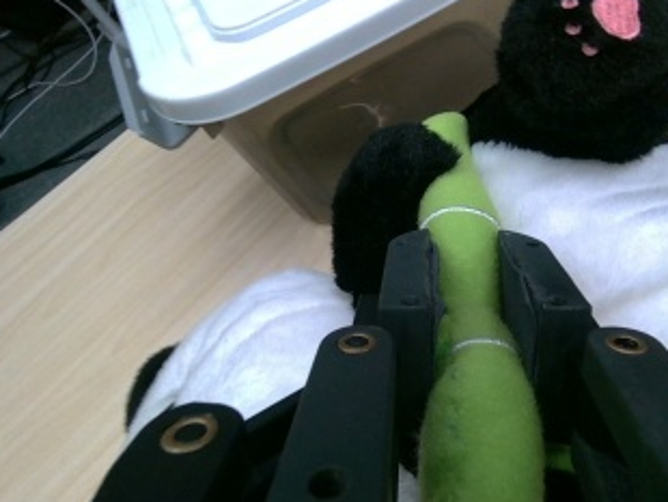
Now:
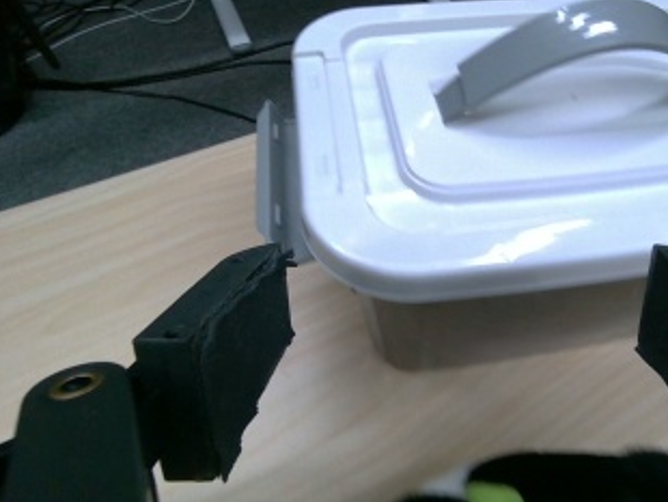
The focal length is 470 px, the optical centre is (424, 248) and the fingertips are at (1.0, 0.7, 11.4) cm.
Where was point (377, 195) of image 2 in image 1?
[197, 56]
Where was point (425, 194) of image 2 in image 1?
[231, 40]
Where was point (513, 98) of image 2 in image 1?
out of view
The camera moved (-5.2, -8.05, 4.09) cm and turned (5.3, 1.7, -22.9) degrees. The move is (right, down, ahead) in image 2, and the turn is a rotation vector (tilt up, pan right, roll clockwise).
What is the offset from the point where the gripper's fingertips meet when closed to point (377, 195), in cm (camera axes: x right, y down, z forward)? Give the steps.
Match in image 1: (197, 56)
Lens distortion: small
With the camera's turn undone = (197, 56) rotated by (-5.3, -1.7, 22.9) degrees = (272, 29)
Disparity in y = 29 − 195 = -166 px
Pixels from centre = 29 − 248 = -219 px
Depth = (focal length × move down − pixels from centre × move ahead) ÷ disparity = (470 × (-8.05) − (-219) × 4.09) ÷ (-166) = (-3783.5 − (-895.71)) ÷ (-166) = -2887.79 ÷ (-166) = 17.4 cm
Right of the camera = (x − centre x) × depth ÷ focal length = (377 − 424) × 17.4 ÷ 470 = -1.7 cm
Down from the camera = (y − centre y) × depth ÷ focal length = (195 − 248) × 17.4 ÷ 470 = -2.0 cm
Offset = (right, down, depth) − fingertips = (-1.7, -2.0, 17.4) − (1.0, 0.7, 11.4) = (-2.7, -2.7, 6.0) cm
Between the fingers? no
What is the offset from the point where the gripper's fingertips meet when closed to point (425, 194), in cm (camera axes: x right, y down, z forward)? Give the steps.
Match in image 1: (231, 40)
Lens distortion: small
With the camera's turn undone = (231, 40) rotated by (-5.3, -1.7, 22.9) degrees = (309, 29)
Disparity in y = 29 − 194 = -165 px
Pixels from centre = 29 − 248 = -219 px
Depth = (focal length × move down − pixels from centre × move ahead) ÷ disparity = (470 × (-8.05) − (-219) × 4.09) ÷ (-165) = (-3783.5 − (-895.71)) ÷ (-165) = -2887.79 ÷ (-165) = 17.5 cm
Right of the camera = (x − centre x) × depth ÷ focal length = (425 − 424) × 17.5 ÷ 470 = 0.0 cm
Down from the camera = (y − centre y) × depth ÷ focal length = (194 − 248) × 17.5 ÷ 470 = -2.0 cm
Offset = (right, down, depth) − fingertips = (0.0, -2.0, 17.5) − (1.0, 0.7, 11.4) = (-1.0, -2.7, 6.1) cm
Between the fingers? no
